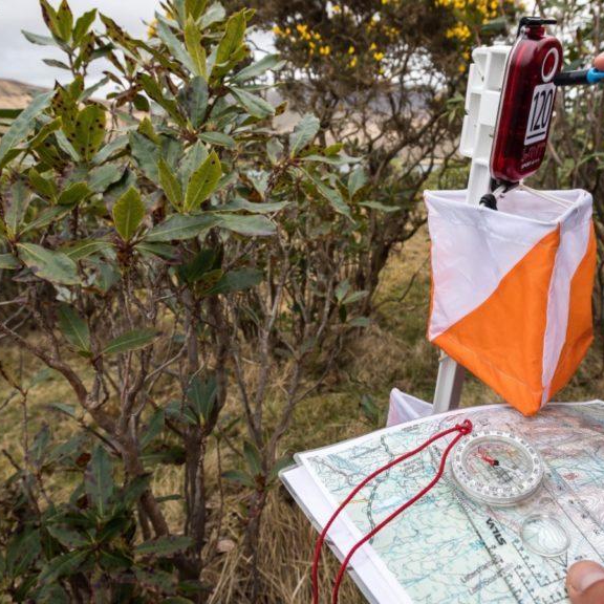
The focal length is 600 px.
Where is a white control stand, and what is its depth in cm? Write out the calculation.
Location: (477, 178)
Endpoints: (441, 411), (490, 46)
Size in pixels = sqrt((490 - 441)**2 + (411 - 46)**2) = 368 px
Actual size ~ 22.7 cm
Depth = focal length * actual size / size in pixels = 600 * 22.7 / 368 = 37.0 cm
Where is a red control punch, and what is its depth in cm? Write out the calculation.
Location: (525, 103)
Endpoints: (511, 182), (541, 19)
Size in pixels = sqrt((541 - 511)**2 + (182 - 19)**2) = 166 px
Actual size ~ 9.2 cm
Depth = focal length * actual size / size in pixels = 600 * 9.2 / 166 = 33.3 cm
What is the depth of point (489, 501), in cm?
32.3
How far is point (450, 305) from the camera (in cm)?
41.0
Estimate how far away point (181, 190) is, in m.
0.312
